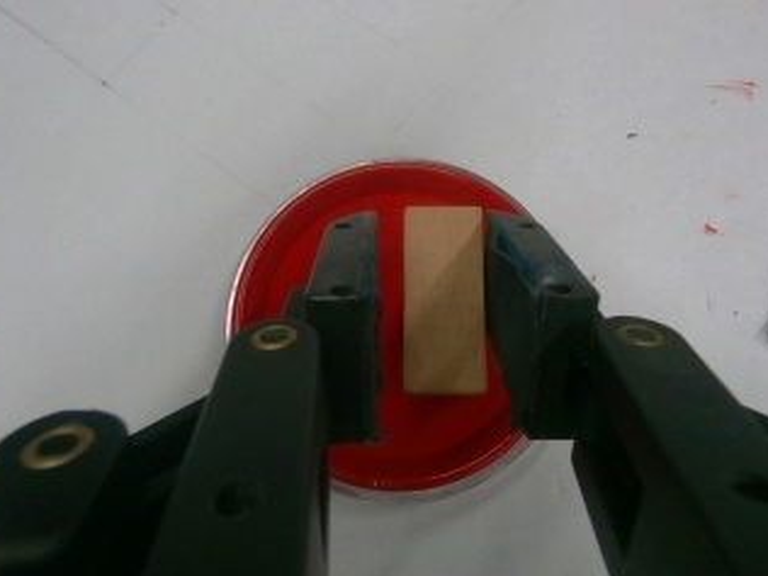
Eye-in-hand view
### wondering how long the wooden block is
Estimated 3.6cm.

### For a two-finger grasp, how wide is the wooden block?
Close to 1.5cm.

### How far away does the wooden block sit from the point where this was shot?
That's 10.1cm.

